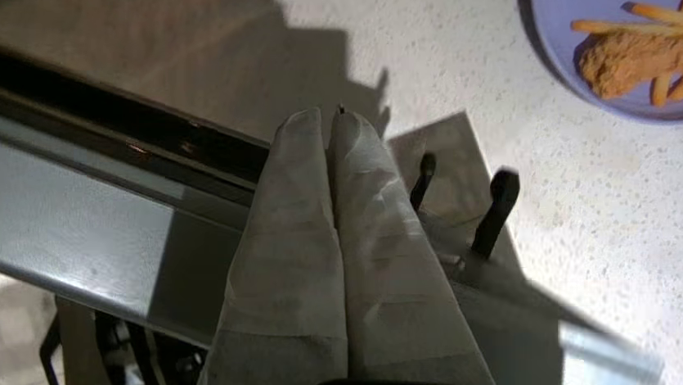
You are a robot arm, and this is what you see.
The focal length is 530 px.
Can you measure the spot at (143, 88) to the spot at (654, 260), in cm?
41
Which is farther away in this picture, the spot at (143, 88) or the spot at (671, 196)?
spot at (671, 196)
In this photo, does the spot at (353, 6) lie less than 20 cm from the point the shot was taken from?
no
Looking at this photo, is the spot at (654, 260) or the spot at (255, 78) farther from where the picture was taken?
spot at (654, 260)
